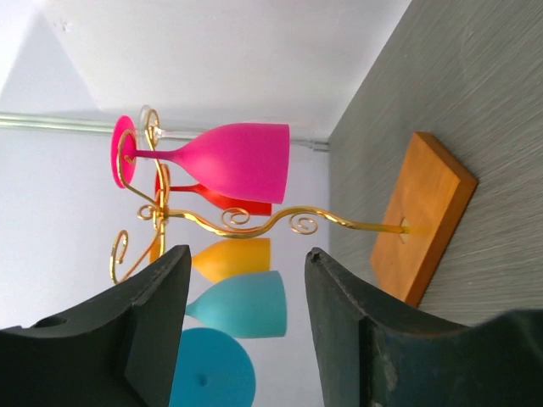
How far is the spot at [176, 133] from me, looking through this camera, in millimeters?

Depth: 990 millimeters.

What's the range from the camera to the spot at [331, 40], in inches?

It's about 25.8 inches away.

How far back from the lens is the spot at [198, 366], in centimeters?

Depth: 25.1 centimeters.

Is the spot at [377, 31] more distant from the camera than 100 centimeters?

No

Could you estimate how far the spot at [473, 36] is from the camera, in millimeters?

Its depth is about 387 millimeters.

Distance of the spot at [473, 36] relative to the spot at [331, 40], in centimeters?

Somewhere around 30.9 centimeters.

